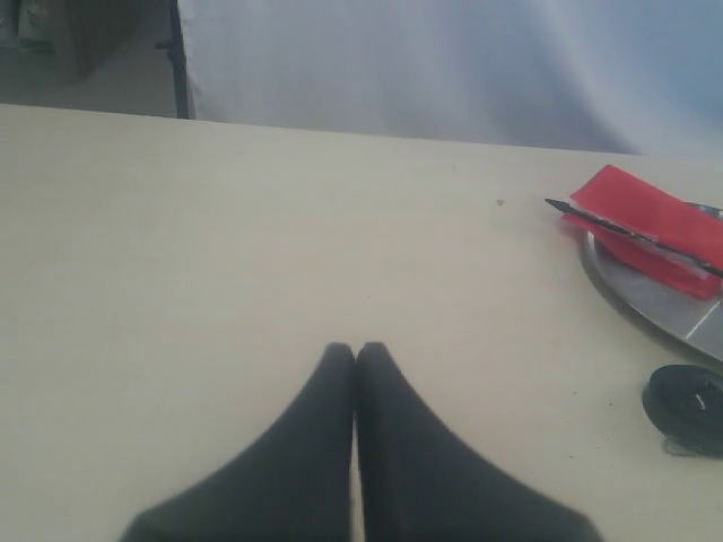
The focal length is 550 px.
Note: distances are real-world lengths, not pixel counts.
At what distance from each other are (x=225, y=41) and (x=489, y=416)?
0.821 m

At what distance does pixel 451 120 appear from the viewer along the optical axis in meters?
1.099

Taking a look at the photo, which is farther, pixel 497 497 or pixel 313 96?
pixel 313 96

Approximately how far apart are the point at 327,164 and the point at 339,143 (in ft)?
0.206

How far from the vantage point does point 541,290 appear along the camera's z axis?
1.525 feet

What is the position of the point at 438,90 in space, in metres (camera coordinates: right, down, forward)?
(0.151, -0.295, 1.060)

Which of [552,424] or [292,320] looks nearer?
[552,424]

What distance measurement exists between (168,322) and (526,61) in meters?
0.915

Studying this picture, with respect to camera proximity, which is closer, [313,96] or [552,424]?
[552,424]

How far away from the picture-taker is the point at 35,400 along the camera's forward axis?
316mm

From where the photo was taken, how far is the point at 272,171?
58.9cm

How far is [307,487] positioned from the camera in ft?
0.204

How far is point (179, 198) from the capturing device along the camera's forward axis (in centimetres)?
51.9

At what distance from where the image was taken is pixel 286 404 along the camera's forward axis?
1.096 feet

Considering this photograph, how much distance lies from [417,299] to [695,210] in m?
0.309

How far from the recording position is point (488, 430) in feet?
1.101

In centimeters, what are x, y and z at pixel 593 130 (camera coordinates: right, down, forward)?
(49.1, -24.3, 117.6)

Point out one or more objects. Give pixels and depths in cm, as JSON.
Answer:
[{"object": "tray", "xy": [661, 306], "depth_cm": 45.9}, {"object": "flag", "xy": [655, 220], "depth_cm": 53.0}]
